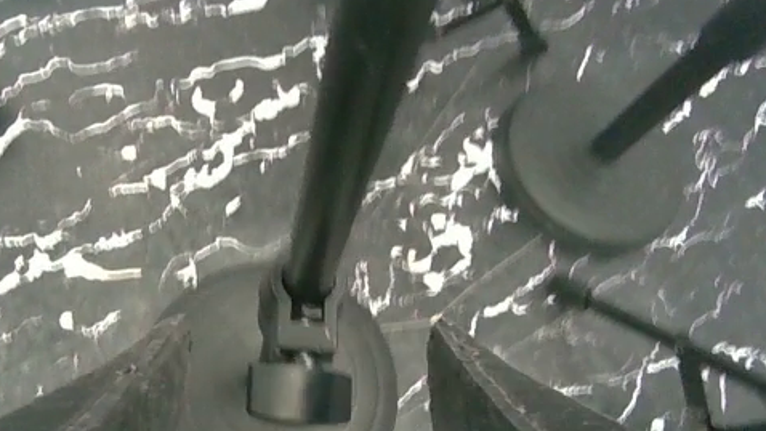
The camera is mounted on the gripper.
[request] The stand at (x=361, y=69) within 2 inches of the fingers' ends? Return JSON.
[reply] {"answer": false}
